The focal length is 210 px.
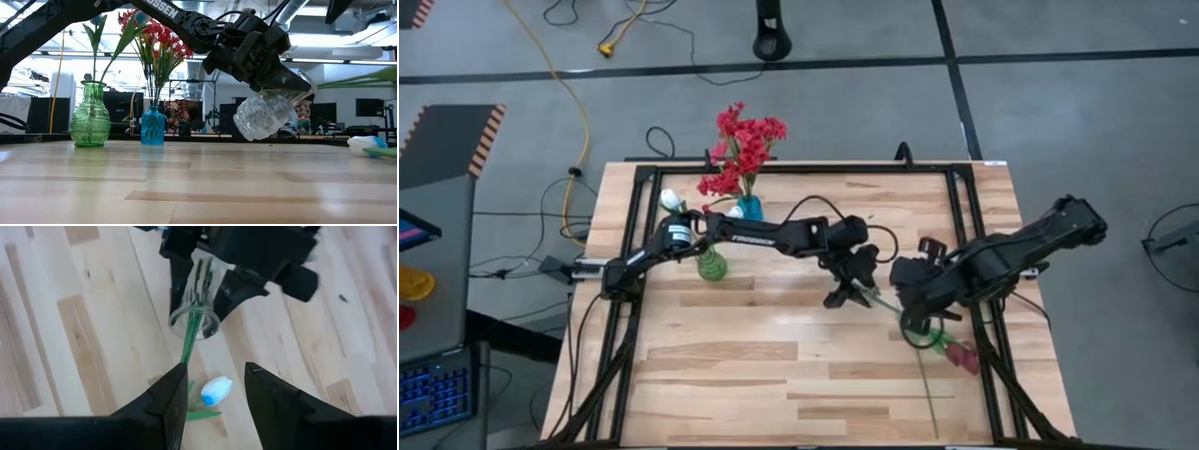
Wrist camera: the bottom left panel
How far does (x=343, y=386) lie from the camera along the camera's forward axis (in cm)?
34.6

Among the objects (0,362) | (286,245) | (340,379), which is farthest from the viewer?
(340,379)

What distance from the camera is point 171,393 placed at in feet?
0.232

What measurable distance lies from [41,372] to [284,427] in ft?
1.111

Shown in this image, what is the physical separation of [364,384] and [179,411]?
395mm

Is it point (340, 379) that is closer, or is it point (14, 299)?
point (14, 299)

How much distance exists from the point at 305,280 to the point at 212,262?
0.279 ft

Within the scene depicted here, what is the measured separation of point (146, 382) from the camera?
0.312m

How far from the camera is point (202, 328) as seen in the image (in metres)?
0.215

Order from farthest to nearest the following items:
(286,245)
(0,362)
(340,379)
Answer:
(340,379)
(0,362)
(286,245)

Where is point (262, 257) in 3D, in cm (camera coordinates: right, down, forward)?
(3.7, -4.7, 12.2)

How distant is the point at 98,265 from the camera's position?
0.312 metres

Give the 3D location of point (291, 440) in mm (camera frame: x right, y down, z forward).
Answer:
(28, 30, 63)

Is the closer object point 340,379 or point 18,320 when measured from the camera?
point 18,320

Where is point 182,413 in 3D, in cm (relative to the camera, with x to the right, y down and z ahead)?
(-0.6, 3.0, 8.5)

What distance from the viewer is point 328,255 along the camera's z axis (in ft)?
1.165

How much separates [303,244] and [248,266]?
0.032 meters

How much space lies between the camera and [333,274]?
0.354 meters

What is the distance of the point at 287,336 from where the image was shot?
0.340 m

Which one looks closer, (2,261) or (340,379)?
(2,261)

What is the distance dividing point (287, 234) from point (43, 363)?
0.337 m

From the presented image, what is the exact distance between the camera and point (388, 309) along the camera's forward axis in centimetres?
36.3
